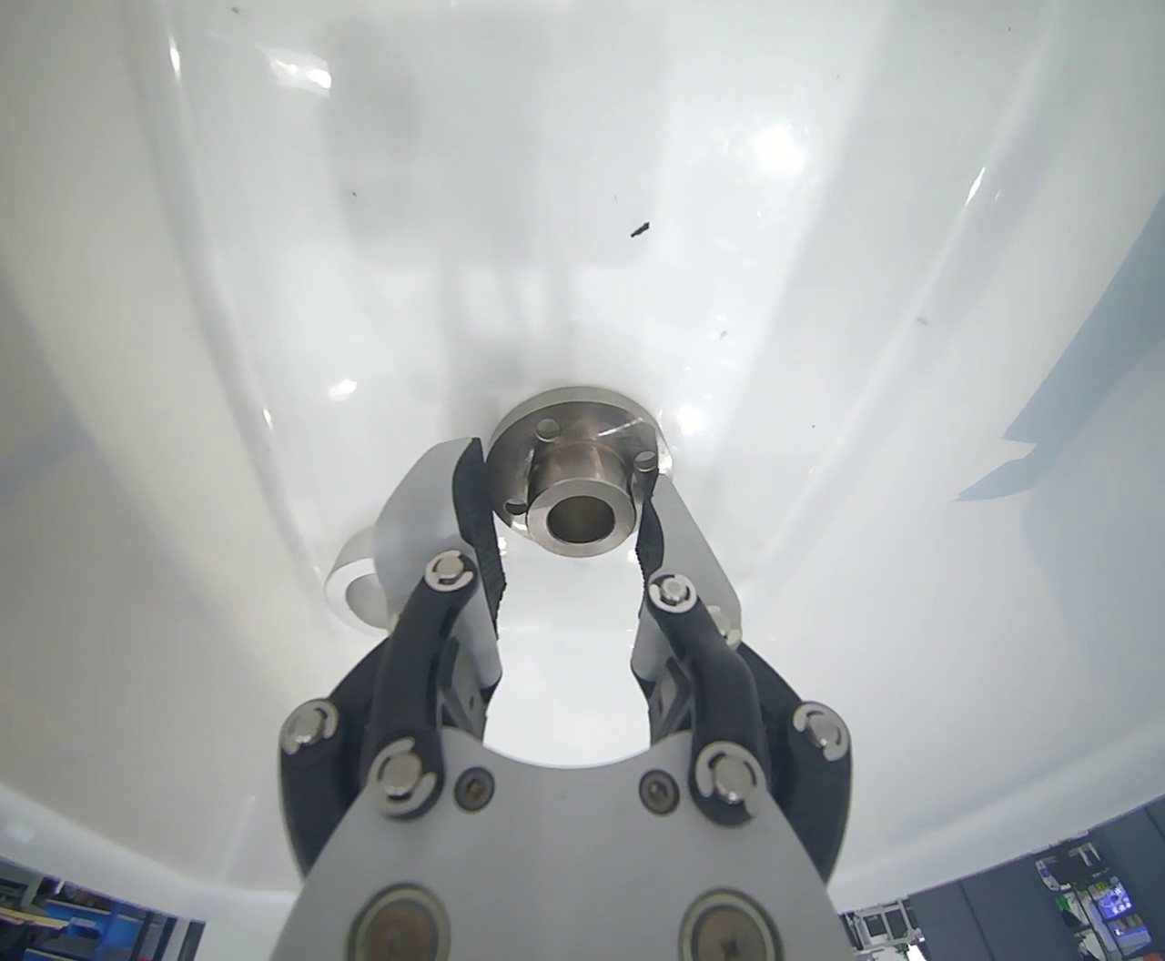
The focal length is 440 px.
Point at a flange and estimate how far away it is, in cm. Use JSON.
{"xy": [572, 455], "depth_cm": 11.7}
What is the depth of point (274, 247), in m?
0.093
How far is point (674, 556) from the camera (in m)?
0.099
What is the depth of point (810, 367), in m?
0.117
